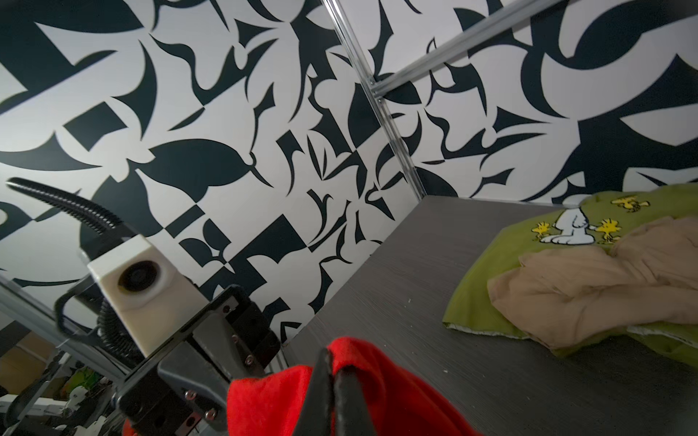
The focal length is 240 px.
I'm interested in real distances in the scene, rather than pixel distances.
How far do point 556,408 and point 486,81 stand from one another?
58.5 centimetres

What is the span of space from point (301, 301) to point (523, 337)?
0.605 metres

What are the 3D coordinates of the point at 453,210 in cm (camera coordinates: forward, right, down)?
(77.1, 37.7, -2.8)

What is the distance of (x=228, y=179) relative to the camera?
682 millimetres

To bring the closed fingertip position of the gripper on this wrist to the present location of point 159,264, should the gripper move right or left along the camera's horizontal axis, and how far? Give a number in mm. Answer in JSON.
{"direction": "left", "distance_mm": 115}

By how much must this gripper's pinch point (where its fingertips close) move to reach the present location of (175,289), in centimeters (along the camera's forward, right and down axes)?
(8.4, -11.5, -0.3)

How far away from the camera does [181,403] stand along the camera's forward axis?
17.3 centimetres

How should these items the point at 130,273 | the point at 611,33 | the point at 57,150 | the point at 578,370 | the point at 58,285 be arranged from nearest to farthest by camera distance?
1. the point at 130,273
2. the point at 578,370
3. the point at 611,33
4. the point at 57,150
5. the point at 58,285

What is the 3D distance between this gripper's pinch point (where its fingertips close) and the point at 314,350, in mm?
638

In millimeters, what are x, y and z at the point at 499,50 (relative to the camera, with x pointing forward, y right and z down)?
(505, 342, -329)

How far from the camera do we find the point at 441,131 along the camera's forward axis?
0.734 meters

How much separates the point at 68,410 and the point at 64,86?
1080mm

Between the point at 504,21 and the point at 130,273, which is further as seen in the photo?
the point at 504,21

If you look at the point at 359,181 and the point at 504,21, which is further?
the point at 359,181

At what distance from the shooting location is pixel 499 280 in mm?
478

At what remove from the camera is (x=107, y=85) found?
1.808 ft

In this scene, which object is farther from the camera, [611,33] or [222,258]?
[222,258]

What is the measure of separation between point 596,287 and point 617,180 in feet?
0.947

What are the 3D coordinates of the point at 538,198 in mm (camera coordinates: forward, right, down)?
(630, 526, -52)

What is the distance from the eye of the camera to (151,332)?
0.559 ft

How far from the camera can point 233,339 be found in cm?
18.3

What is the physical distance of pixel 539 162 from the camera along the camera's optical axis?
22.75 inches

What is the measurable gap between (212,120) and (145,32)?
0.699 ft

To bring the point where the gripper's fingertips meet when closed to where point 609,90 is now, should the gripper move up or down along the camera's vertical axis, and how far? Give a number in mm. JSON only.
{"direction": "up", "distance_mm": 261}

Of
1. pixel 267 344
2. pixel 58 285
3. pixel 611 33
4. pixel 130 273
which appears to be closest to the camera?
pixel 130 273

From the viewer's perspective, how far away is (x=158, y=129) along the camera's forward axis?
0.601 metres

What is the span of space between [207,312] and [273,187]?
570mm
